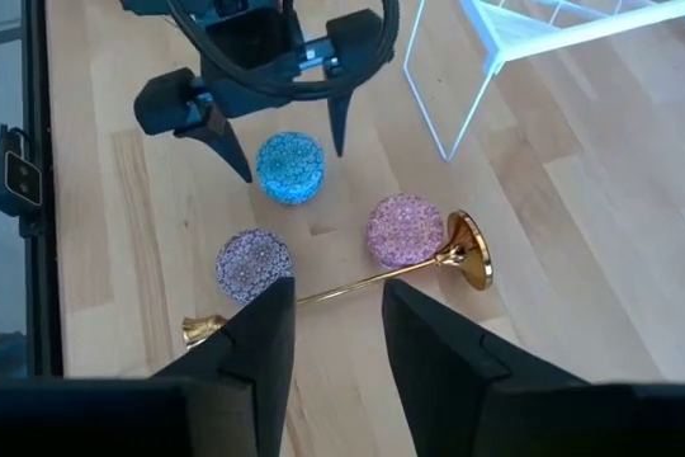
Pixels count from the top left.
Suppose the shiny gold candle stick holder at 463,254 gets nudged to the right in the picture; would it end up more centred?
Options: no | yes
no
Say the shiny gold candle stick holder at 463,254 is blown rightward. Does it drift toward the middle or the edge of the image?
Options: the middle | the edge
the edge
